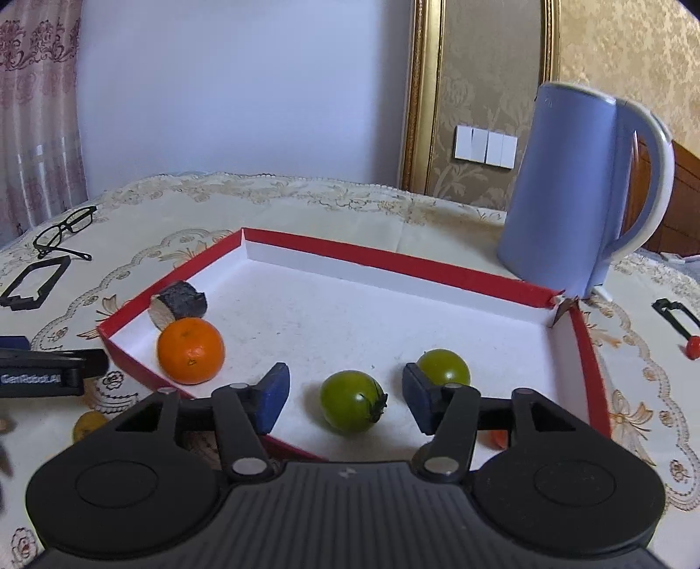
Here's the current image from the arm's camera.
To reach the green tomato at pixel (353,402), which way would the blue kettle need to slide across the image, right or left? left
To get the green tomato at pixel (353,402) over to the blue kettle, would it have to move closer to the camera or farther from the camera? farther
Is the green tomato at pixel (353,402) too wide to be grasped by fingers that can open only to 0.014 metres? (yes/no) yes
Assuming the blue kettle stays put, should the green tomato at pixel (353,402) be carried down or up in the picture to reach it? up
